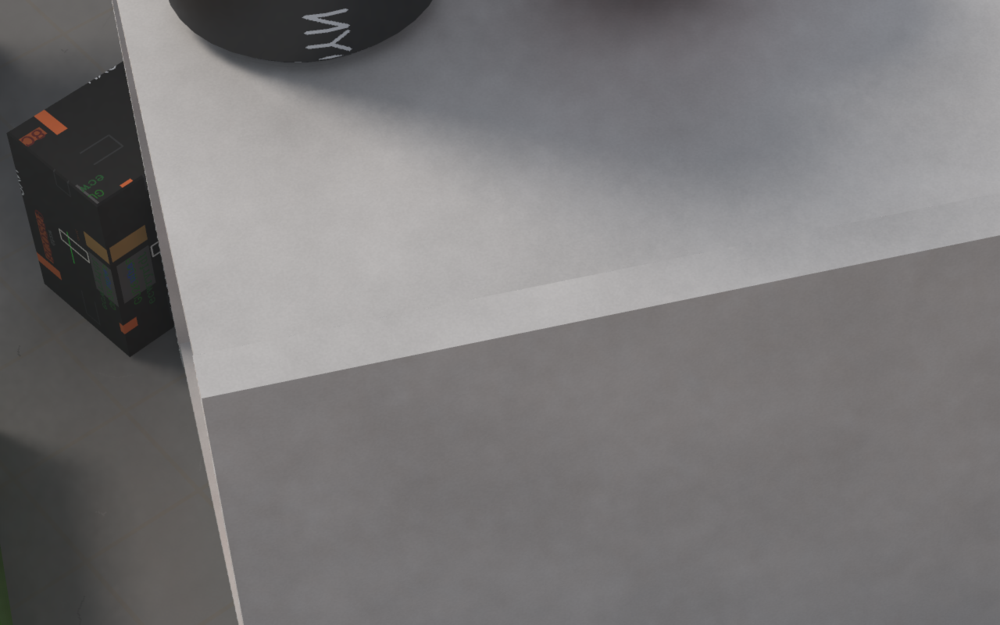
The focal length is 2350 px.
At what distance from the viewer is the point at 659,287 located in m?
0.646

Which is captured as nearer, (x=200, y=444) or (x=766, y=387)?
(x=766, y=387)

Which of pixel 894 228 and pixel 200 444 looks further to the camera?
pixel 200 444

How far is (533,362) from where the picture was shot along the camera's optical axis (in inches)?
25.46

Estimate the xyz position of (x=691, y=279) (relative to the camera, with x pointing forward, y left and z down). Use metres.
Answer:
(0.648, -0.053, -0.009)

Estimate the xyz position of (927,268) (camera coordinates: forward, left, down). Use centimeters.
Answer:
(65.9, -12.0, -1.2)

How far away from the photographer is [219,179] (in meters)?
0.678

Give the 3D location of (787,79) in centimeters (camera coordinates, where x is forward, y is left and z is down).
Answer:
(70.1, -8.6, -7.0)

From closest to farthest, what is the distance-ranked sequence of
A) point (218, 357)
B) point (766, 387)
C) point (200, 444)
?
point (218, 357), point (766, 387), point (200, 444)

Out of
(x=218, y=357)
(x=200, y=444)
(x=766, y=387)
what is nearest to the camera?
(x=218, y=357)

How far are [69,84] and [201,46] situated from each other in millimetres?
425

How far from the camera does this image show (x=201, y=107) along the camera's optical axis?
69.9 centimetres

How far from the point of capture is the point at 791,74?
2.304 feet

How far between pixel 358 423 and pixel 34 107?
1.699 feet

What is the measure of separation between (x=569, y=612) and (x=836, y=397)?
11.5cm

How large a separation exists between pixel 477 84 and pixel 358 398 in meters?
0.115

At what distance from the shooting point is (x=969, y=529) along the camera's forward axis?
0.764 meters

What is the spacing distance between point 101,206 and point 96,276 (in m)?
0.052

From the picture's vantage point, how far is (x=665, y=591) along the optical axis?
2.450ft

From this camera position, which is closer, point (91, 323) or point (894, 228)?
point (894, 228)

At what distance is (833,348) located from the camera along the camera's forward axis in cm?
67.5

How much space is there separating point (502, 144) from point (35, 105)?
1.596 ft

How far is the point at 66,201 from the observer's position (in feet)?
3.155
